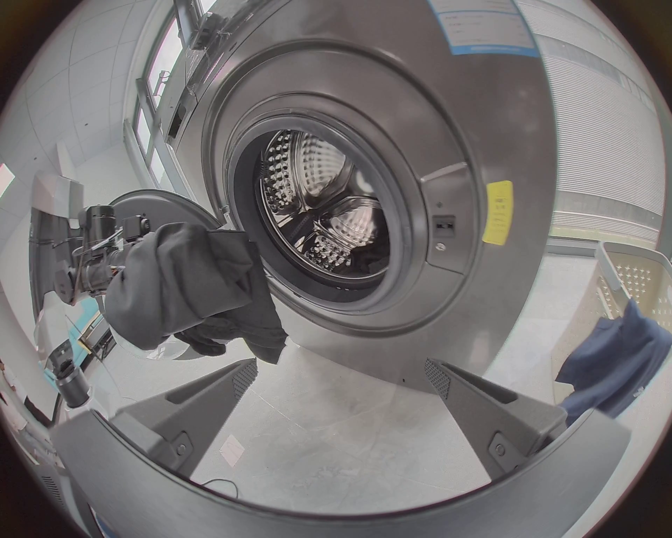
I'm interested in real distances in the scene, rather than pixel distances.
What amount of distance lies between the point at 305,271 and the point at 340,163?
301mm

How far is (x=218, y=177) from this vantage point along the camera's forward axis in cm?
27.6

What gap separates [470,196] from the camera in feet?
0.386

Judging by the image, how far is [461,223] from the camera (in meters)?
0.135

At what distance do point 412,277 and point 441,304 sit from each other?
0.163ft

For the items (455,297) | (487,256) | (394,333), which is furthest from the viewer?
(394,333)

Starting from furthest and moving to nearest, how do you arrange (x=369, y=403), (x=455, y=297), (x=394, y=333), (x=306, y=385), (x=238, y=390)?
(x=306, y=385)
(x=369, y=403)
(x=394, y=333)
(x=455, y=297)
(x=238, y=390)

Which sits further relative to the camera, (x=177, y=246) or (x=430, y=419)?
(x=430, y=419)

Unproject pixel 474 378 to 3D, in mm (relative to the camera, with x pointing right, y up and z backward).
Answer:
(60, -48, -60)

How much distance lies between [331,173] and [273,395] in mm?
664

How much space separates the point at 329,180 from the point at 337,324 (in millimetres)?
389

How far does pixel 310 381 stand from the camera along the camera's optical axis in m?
0.476

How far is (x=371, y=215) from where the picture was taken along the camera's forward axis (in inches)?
19.69

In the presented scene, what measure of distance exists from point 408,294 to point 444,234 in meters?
0.097

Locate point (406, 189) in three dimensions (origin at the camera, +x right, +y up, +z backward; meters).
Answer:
(0.062, 0.070, -0.148)

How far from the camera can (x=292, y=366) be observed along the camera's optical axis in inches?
21.10

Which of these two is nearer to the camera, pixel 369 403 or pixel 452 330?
pixel 452 330

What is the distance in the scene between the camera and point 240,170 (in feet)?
0.805

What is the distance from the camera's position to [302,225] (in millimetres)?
560

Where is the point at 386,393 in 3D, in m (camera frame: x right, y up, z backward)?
(0.126, -0.319, -0.397)

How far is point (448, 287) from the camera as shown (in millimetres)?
179

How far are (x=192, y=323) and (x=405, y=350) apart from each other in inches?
12.78

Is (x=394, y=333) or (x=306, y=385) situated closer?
(x=394, y=333)
